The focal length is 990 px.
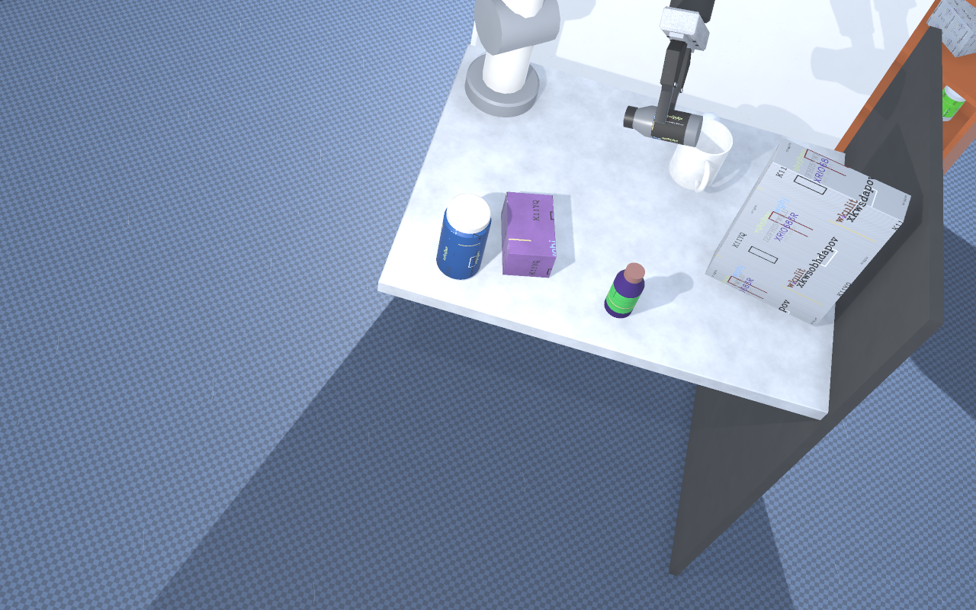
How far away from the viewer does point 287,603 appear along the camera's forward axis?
6.877 feet

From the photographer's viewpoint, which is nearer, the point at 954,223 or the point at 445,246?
the point at 445,246

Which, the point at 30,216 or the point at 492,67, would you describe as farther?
the point at 30,216

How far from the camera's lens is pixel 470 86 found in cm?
175.8

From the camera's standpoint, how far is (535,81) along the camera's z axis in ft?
5.853

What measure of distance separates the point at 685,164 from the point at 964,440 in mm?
1356

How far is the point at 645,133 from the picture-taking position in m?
1.363

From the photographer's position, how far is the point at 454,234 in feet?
4.849

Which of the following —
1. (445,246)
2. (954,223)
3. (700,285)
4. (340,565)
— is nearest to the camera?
(445,246)

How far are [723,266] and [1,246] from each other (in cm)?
178.1

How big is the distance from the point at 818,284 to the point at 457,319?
3.729ft

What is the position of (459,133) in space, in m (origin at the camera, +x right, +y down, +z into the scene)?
(-0.050, -0.302, 1.741)

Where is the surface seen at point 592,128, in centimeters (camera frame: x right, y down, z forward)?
(18.9, -31.9, 179.2)

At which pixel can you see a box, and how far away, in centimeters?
(528, 235), 156.9 centimeters

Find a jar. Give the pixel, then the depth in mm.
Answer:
[463,236], 1476 mm

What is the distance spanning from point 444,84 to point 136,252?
1020 mm

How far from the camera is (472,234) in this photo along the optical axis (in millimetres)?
1477

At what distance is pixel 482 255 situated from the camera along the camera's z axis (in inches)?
61.01

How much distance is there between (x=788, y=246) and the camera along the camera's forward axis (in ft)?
4.991
